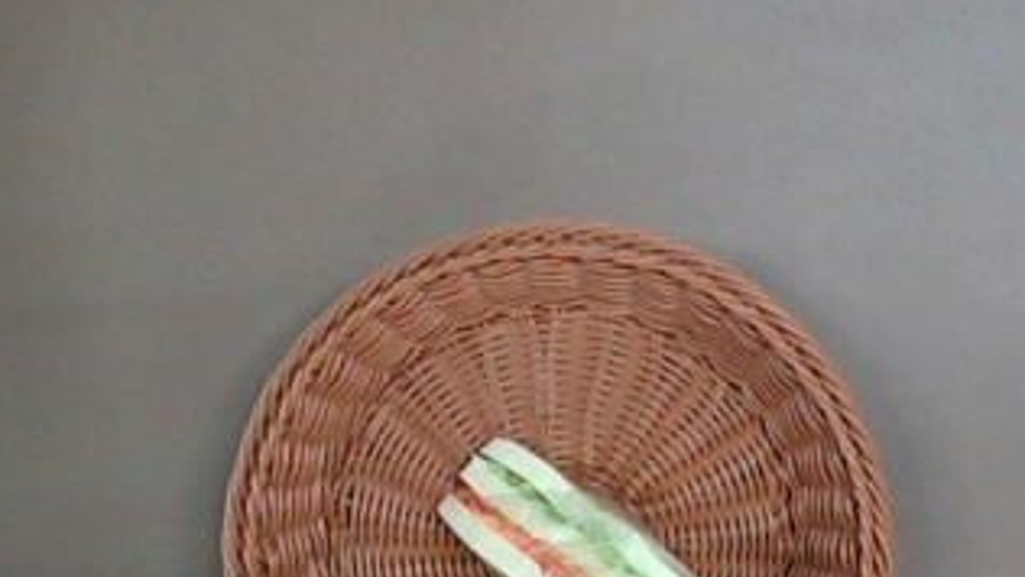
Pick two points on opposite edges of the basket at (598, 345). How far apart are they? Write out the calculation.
Real size ≈ 29.4 cm
Opposite edges: (225, 547), (887, 547)
Size in pixels = 887 − 225 = 662 px
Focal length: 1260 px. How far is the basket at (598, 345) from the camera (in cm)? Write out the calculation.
Distance = focal length × real size ÷ size in pixels = 1260 × 29.4 ÷ 662 = 56.0 cm
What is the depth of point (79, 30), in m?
0.576
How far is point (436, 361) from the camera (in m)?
0.589
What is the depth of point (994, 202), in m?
0.592
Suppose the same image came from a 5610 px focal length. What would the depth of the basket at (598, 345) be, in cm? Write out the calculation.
Distance = focal length × real size ÷ size in pixels = 5610 × 29.4 ÷ 662 = 249.1 cm
